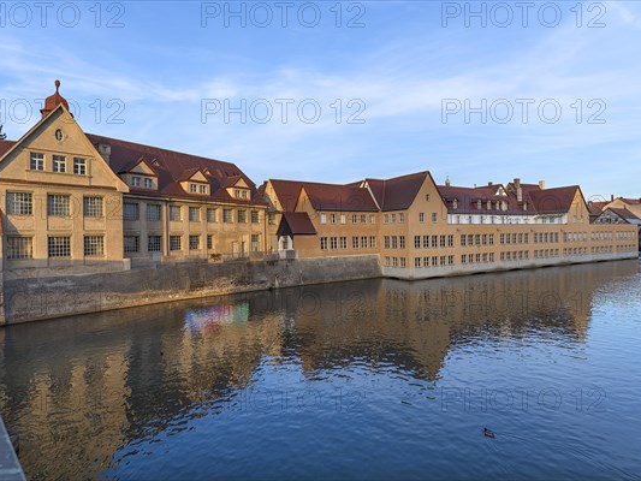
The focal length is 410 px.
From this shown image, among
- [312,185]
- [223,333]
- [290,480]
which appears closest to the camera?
[290,480]

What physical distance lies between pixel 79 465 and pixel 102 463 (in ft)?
2.21

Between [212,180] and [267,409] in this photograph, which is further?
[212,180]

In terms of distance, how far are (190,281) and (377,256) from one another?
99.5ft

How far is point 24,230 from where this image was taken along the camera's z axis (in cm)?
3268

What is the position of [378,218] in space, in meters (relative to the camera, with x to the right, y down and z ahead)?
(9.14, -3.52, 64.73)

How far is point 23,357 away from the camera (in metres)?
23.7

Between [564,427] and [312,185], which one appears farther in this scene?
[312,185]

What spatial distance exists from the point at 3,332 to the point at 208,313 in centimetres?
1474

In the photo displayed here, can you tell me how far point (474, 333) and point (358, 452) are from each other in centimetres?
1750

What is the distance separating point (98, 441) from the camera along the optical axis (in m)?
14.6

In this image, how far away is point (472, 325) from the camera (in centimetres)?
3119

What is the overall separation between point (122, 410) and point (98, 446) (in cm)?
290

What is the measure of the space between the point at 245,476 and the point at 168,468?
8.49ft

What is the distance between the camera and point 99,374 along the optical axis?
21.3 m

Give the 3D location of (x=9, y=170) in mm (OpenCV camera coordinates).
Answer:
(-24563, -5546, 32078)

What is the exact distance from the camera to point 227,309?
3846cm

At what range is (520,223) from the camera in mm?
76919

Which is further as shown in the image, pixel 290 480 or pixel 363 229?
pixel 363 229

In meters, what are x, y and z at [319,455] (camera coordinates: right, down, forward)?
(-0.04, 7.33, 13.93)

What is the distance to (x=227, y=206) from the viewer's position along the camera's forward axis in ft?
166

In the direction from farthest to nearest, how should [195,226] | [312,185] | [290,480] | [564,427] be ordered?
[312,185] → [195,226] → [564,427] → [290,480]

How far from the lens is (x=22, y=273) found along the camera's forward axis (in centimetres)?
3214
